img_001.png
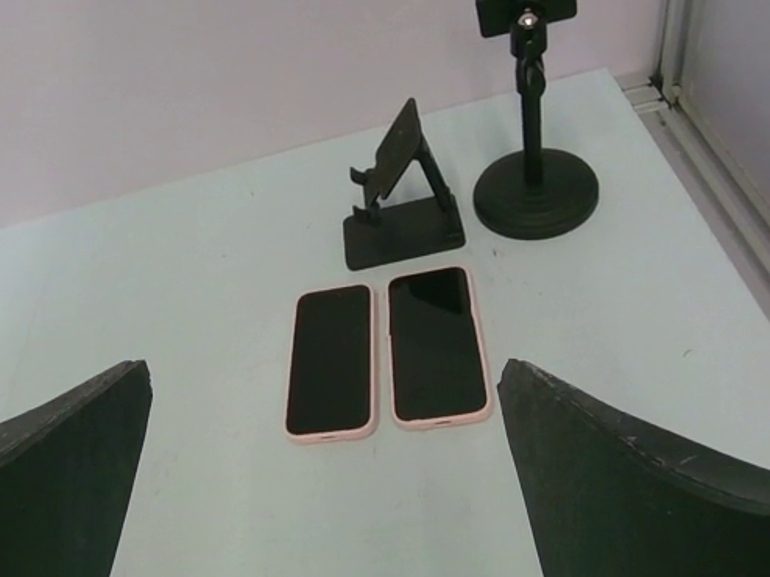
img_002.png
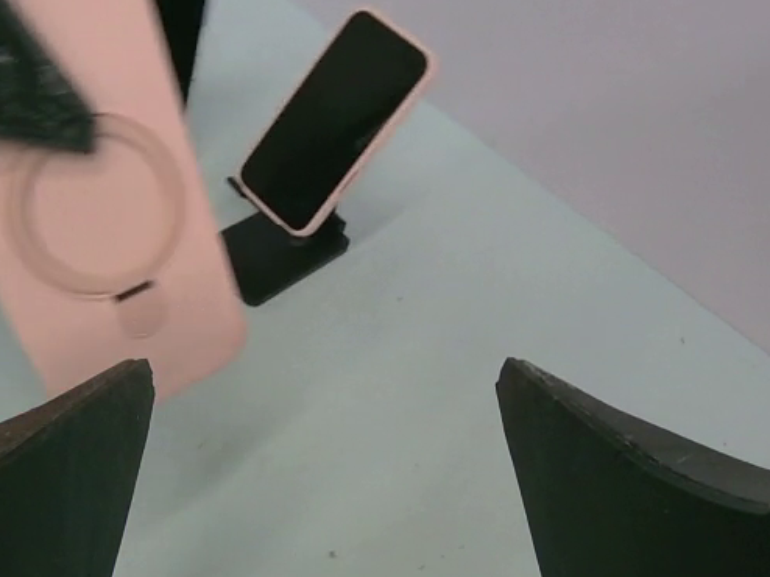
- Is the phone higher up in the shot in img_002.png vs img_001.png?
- Yes.
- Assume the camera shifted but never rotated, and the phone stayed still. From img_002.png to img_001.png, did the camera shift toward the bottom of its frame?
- No.
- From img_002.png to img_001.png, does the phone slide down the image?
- Yes.
